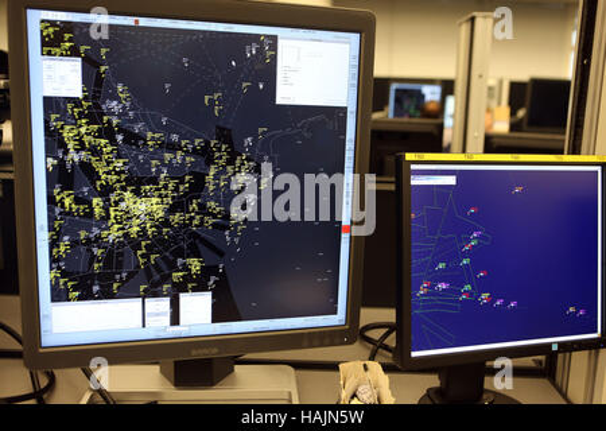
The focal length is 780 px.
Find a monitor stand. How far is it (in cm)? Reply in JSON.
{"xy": [199, 383], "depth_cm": 123.0}
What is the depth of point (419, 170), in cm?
117.7
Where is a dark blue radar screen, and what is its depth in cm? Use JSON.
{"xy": [186, 177], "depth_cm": 114.6}
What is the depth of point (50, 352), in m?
1.12
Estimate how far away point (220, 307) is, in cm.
118.0
